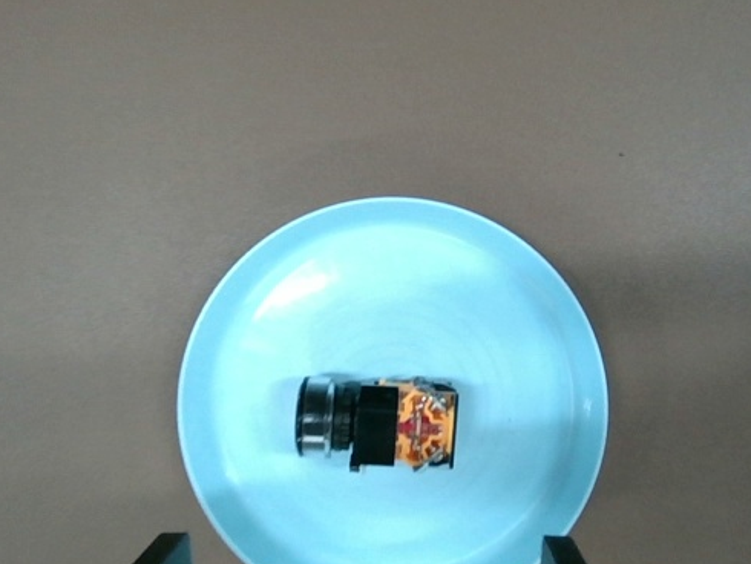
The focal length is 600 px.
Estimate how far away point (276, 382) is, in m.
0.269
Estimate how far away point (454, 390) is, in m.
0.251
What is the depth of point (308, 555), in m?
0.275
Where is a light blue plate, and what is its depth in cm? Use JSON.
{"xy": [370, 287], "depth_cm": 26.3}
